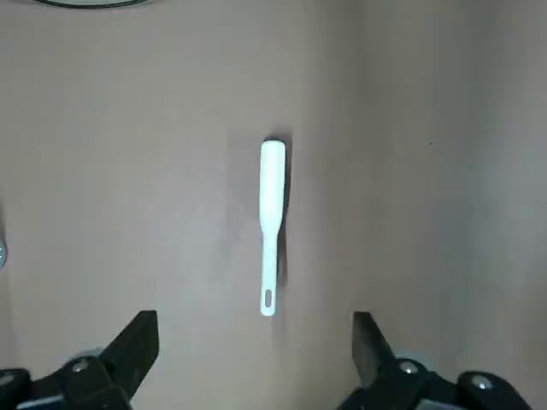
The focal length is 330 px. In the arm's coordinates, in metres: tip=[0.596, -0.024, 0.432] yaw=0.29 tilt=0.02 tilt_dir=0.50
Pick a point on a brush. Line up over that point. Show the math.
Brush: pixel (271, 224)
Going straight down, the gripper lands at: (269, 212)
Offset right in the picture ≈ 0.003 m
Offset up in the picture ≈ -0.020 m
Picture right, in the arm's axes = (cos(yaw), sin(yaw)) = (cos(0.29), sin(0.29)) = (0.958, 0.286)
Picture up, in the arm's axes = (-sin(yaw), cos(yaw)) = (-0.286, 0.958)
Move = offset right · picture right + offset up · picture up = 0.003 · (0.958, 0.286) + (-0.020) · (-0.286, 0.958) = (0.009, -0.018) m
Target = tip + move = (0.596, -0.024) + (0.009, -0.018) = (0.605, -0.042) m
Length of the move = √(0.009² + (-0.018)²) = 0.02012 m
Lined up already (within 0.02 m)? 0.02012 ≥ 0.02, so no
